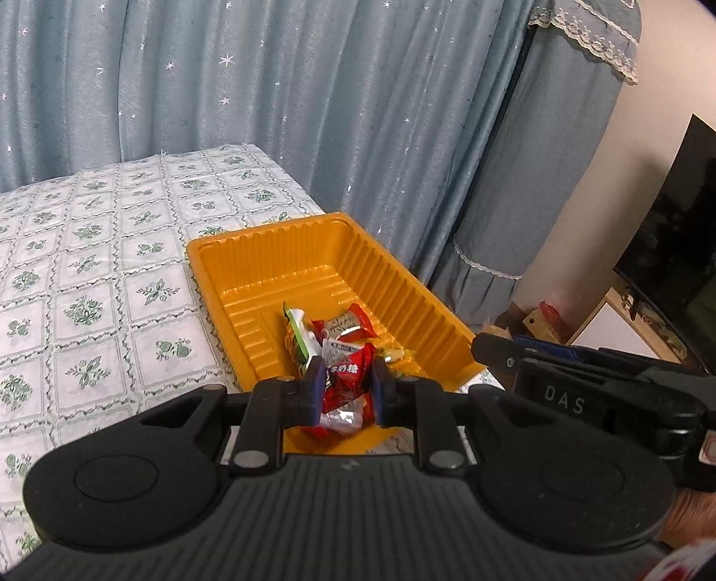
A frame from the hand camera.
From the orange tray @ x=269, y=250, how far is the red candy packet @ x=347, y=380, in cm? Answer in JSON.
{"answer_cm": 27.6}
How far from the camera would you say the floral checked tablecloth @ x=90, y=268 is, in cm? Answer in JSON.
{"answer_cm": 34.3}
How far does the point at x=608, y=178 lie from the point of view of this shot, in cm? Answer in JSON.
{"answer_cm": 100.4}
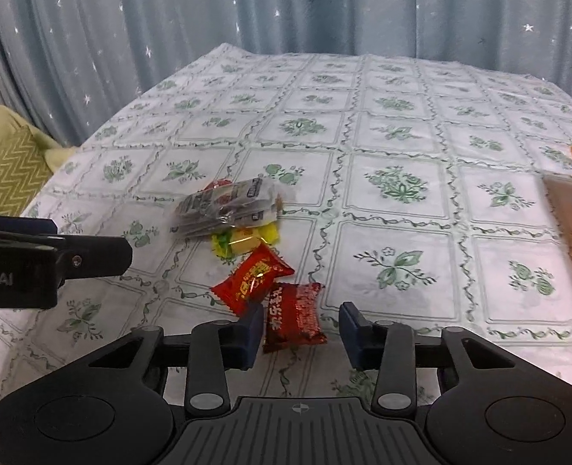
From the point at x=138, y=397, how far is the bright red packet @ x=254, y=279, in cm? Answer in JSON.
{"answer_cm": 13.1}
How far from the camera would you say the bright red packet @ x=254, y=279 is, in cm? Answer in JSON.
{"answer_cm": 18.5}
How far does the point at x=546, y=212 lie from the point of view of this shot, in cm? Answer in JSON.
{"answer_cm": 20.7}
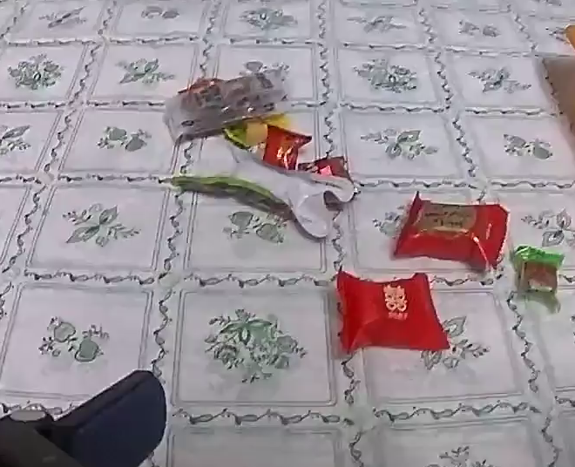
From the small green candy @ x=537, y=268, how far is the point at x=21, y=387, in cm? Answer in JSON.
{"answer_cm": 30.4}
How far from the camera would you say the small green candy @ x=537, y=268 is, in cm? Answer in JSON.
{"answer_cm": 37.2}
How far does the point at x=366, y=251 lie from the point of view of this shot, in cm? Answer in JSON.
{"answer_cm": 39.7}
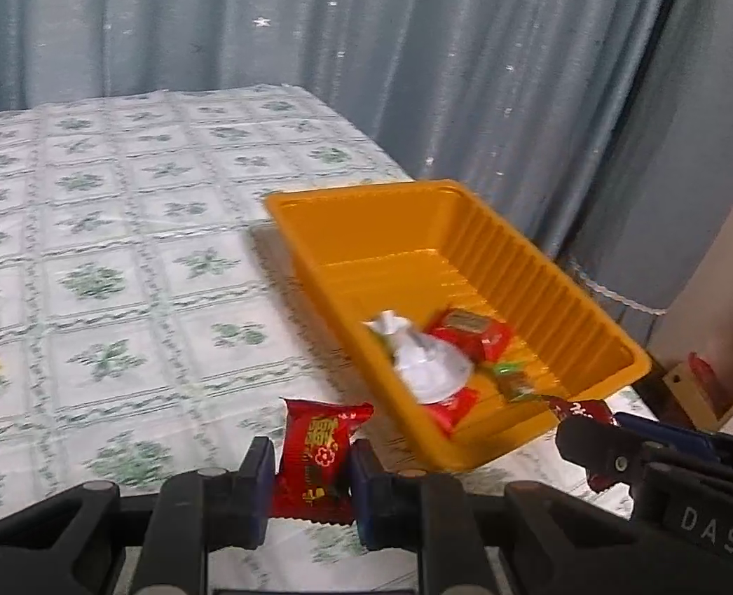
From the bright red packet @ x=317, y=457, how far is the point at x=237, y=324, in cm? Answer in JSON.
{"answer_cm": 26.1}
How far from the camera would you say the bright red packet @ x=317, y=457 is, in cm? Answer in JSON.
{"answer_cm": 14.4}
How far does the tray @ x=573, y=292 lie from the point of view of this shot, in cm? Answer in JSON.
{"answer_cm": 41.2}
